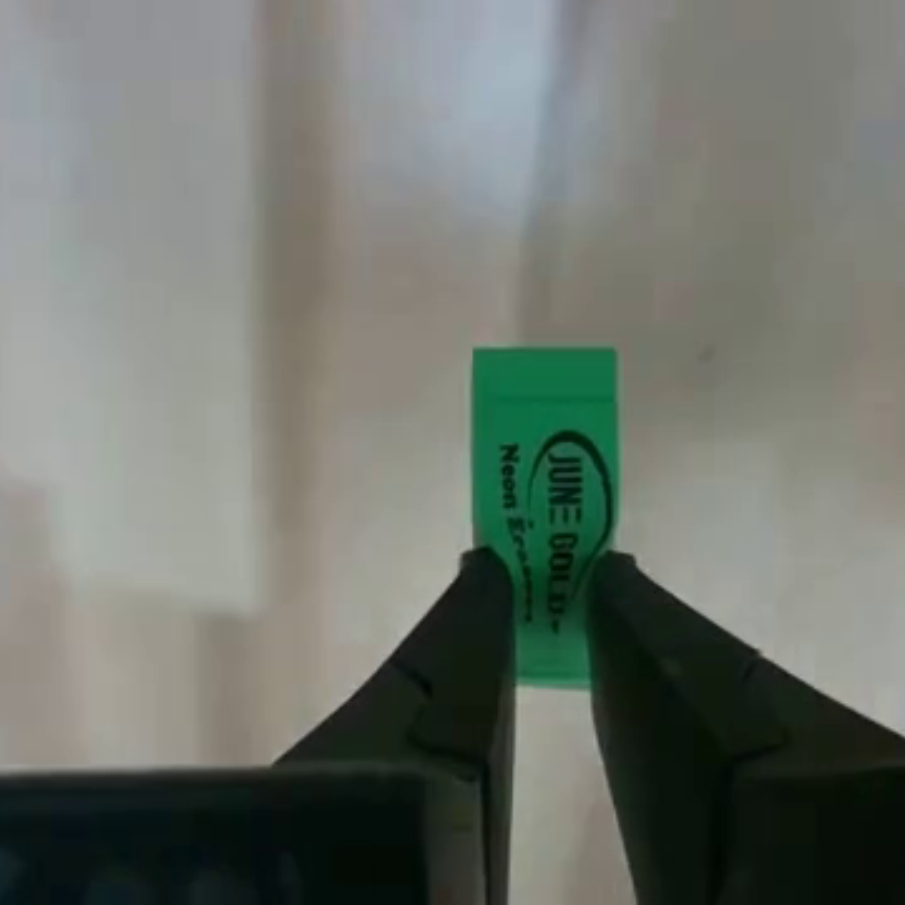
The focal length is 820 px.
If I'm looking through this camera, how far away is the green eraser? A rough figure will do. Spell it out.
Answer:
Four inches
